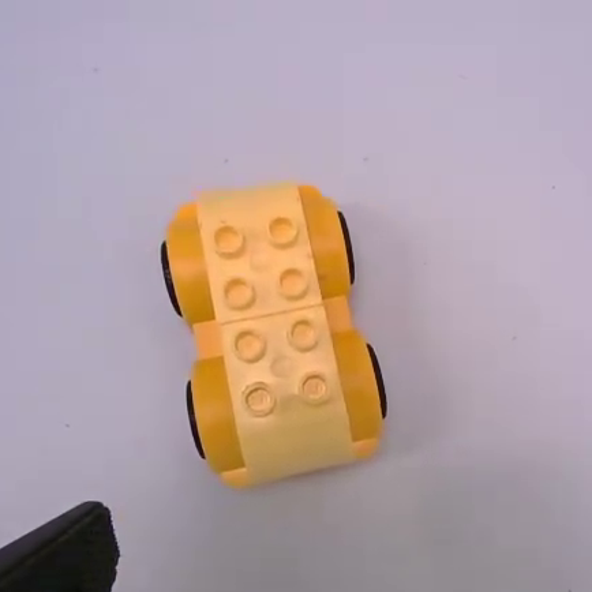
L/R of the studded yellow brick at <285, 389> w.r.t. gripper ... Left
